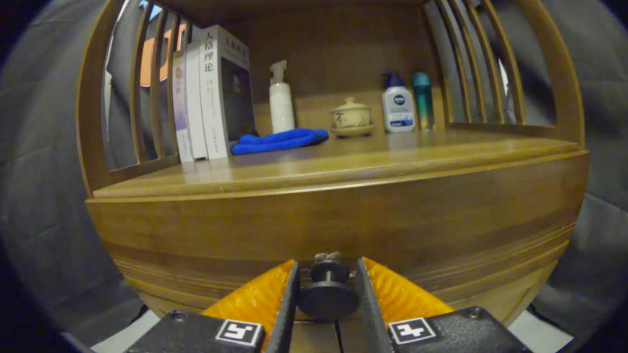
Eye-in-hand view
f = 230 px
Find the depth of the spot at pixel <170, 131>. Answer in inches.
=> roughly 13.5 inches
In the actual world, the drawer knob at pixel <328, 294> is how far from the spot at pixel <170, 131> in inches?
=> roughly 15.0 inches
What's the distance to the drawer knob at pixel <328, 294> from the camera position in inches?
=> roughly 4.6 inches
how far between the spot at pixel <400, 19> and the spot at pixel <202, 39>
Answer in inches.
=> roughly 17.0 inches
I'd like the distance from the camera to the spot at pixel <342, 313>. Answer in inches.
=> roughly 4.6 inches
